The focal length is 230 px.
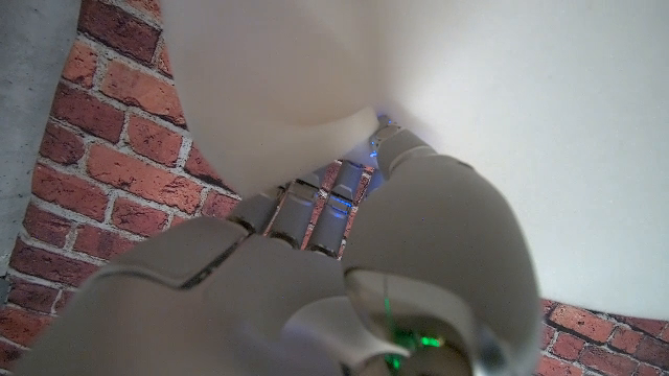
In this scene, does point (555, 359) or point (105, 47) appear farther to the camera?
point (555, 359)

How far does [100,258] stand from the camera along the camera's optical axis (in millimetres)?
441

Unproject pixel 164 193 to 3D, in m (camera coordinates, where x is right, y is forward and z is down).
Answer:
(-0.322, 0.429, -0.004)

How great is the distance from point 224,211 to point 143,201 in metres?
0.140

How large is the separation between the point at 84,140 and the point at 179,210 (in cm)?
18.1

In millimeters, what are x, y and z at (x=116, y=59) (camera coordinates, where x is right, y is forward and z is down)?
(-365, 382, -208)

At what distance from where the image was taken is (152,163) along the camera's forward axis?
1.370 ft

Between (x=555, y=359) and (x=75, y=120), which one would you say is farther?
(x=555, y=359)

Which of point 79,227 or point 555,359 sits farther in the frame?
point 555,359

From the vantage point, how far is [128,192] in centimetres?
42.3

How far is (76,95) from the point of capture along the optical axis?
1.261ft

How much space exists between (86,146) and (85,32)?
0.167 meters

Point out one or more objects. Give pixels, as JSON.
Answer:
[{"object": "foam", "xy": [524, 104]}]

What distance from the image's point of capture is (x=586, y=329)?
1.934ft

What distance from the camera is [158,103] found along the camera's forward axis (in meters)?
0.401

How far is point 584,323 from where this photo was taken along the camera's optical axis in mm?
585

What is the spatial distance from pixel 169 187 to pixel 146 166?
4.9cm

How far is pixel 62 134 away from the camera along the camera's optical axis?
15.51 inches
